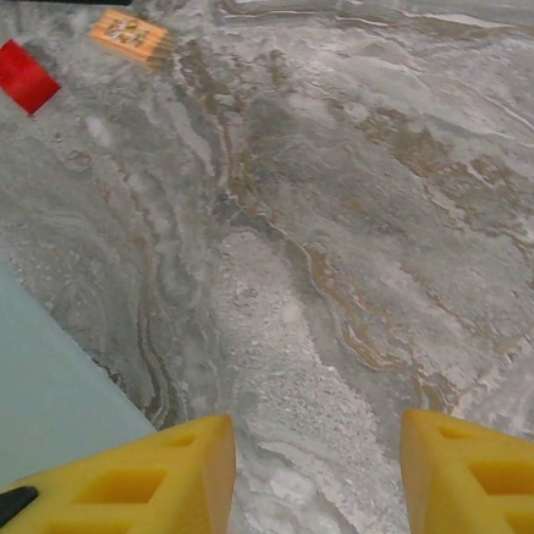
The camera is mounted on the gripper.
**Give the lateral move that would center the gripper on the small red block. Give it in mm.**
225 to the left

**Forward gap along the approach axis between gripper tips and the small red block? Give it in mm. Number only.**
313

